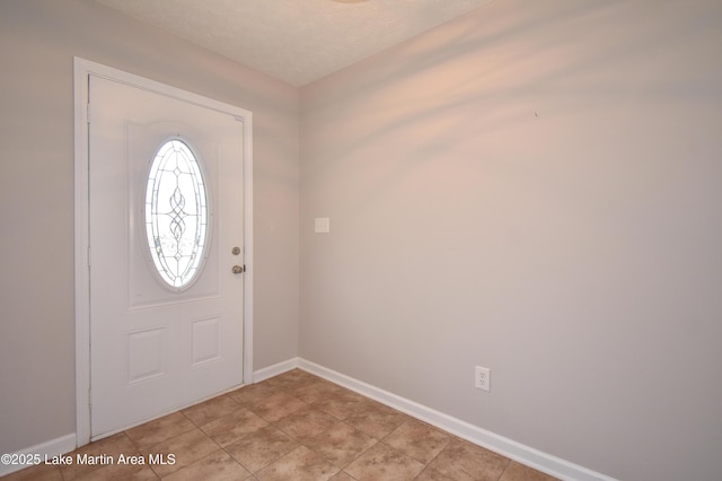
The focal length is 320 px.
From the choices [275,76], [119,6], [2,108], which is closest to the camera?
[2,108]

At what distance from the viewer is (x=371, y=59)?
2.47 meters

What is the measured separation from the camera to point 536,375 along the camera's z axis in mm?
1745

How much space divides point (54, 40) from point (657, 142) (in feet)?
10.2

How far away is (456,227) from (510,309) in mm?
574

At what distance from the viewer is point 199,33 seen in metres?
2.19

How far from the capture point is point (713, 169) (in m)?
1.33

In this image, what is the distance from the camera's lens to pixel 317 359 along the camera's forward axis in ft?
9.50

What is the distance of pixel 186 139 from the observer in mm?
2277

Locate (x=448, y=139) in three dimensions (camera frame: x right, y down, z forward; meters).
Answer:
(0.56, -0.65, 2.06)

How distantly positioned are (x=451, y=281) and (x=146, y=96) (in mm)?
2323

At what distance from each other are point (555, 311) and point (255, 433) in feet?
6.25

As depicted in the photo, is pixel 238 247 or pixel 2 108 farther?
pixel 238 247

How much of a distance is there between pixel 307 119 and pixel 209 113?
2.84 feet

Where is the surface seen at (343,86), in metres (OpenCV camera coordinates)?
(-0.15, -1.28, 2.67)

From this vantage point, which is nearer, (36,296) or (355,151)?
(36,296)

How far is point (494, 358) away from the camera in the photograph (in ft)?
6.20

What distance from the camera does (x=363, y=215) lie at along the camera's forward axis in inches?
100.0

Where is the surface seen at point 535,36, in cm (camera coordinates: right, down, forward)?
(94, -110, 173)

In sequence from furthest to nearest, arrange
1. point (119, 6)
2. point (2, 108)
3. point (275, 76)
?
point (275, 76) > point (119, 6) > point (2, 108)

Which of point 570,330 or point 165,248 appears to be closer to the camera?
point 570,330

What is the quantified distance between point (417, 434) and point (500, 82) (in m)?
2.17

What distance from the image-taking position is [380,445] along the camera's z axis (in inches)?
74.7
